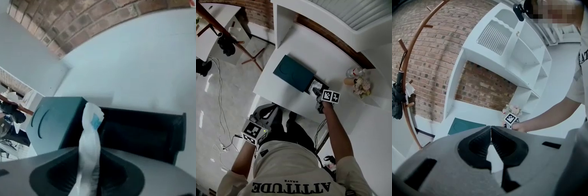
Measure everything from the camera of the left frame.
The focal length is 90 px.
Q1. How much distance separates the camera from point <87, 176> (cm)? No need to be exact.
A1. The depth is 8 centimetres.

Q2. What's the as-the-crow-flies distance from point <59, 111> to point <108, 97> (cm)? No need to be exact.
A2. Just about 13 centimetres.

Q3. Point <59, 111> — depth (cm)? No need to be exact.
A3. Somewhere near 18 centimetres.

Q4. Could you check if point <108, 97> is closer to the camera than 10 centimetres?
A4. Nope.

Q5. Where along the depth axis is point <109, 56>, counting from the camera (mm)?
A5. Around 312 millimetres.

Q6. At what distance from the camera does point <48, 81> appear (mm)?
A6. 396 millimetres from the camera.

